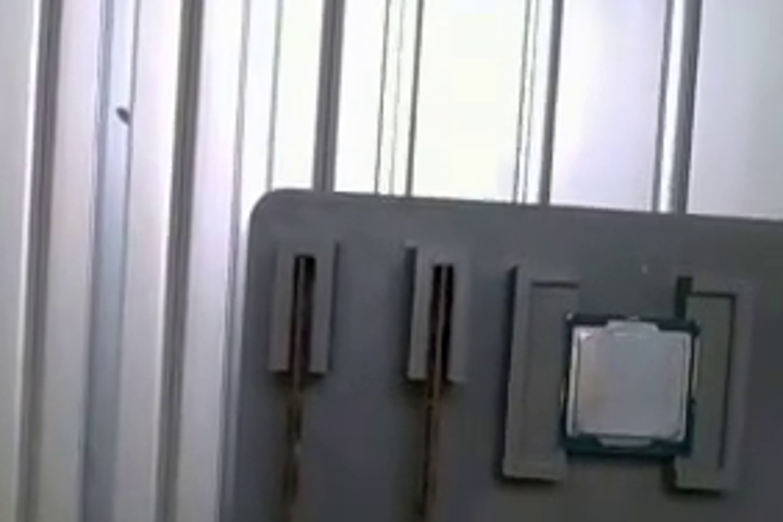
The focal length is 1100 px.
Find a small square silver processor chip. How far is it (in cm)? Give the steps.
Pixel: (631, 367)
Edge pixels: (626, 454), (632, 321)
Size in pixels = √((632 − 626)² + (454 − 321)²) = 133 px
Physical size ≈ 3.6 cm
Distance from the camera = focal length × physical size ÷ size in pixels = 1100 × 3.6 ÷ 133 = 29.8 cm
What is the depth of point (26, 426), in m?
0.310
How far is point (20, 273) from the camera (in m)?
0.307
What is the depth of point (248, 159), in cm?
30.5
